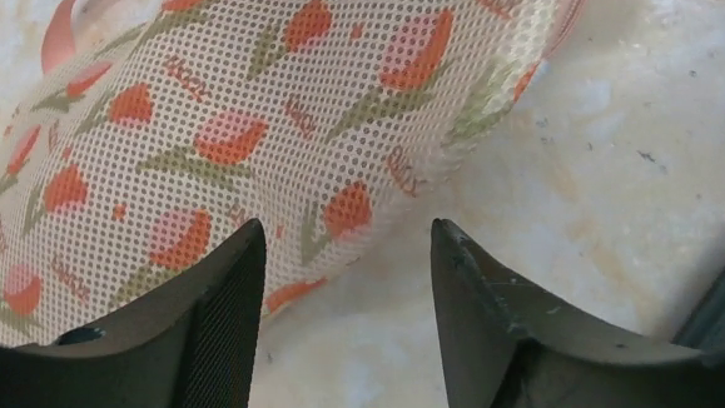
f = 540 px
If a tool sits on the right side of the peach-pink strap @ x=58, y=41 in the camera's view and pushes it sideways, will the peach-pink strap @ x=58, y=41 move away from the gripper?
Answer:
yes
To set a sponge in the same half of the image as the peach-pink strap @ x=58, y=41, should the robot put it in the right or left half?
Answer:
left
